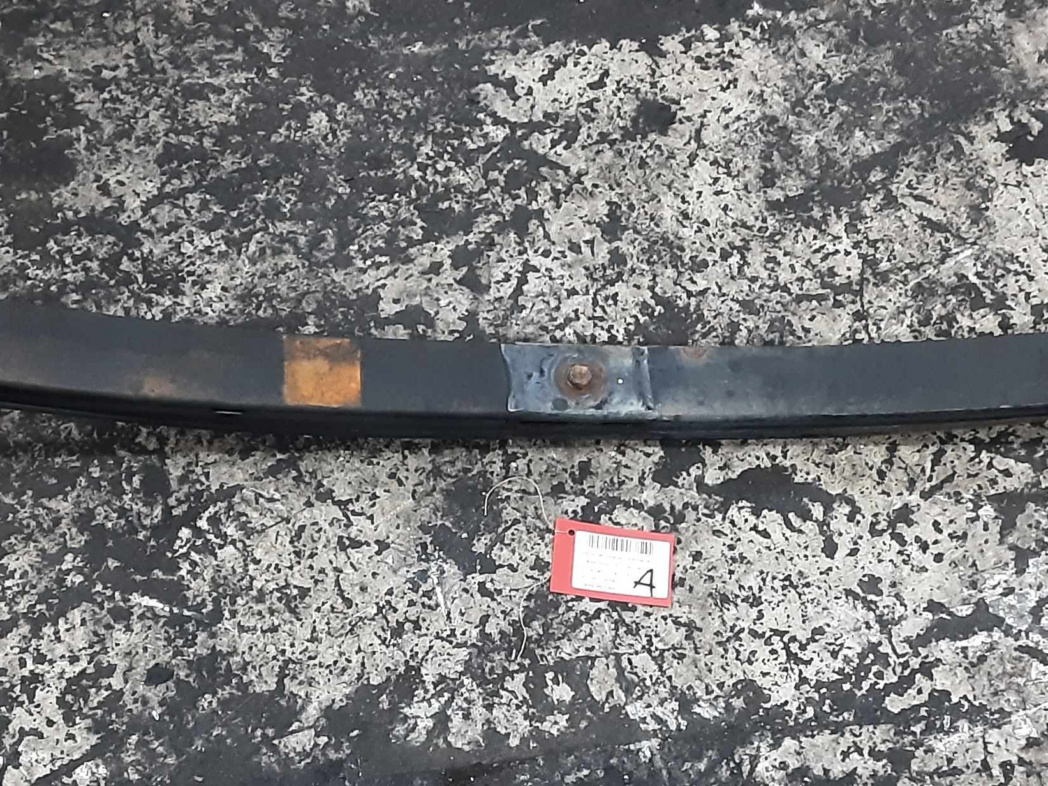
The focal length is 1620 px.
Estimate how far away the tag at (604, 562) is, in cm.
115.1
